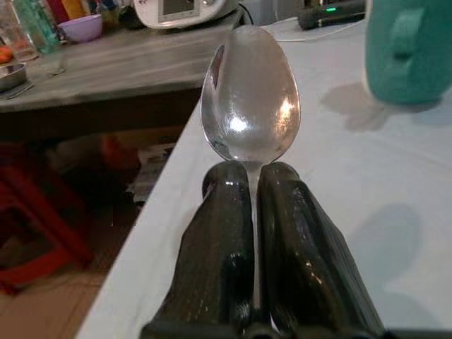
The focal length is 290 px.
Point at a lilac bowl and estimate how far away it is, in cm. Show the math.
Location: (82, 30)
Edge pixels: (66, 34), (101, 25)
Size in the image = √((101 − 66)² + (34 − 25)²) = 36 px
Actual size ≈ 11.5 cm
Depth = focal length × actual size ÷ size in the image = 290 × 11.5 ÷ 36 = 92.6 cm
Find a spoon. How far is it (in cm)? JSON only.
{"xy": [250, 100], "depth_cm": 12.0}
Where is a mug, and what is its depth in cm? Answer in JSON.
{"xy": [408, 35], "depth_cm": 21.5}
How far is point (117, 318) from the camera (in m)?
0.147
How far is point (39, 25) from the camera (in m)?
0.882
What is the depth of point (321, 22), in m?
0.570
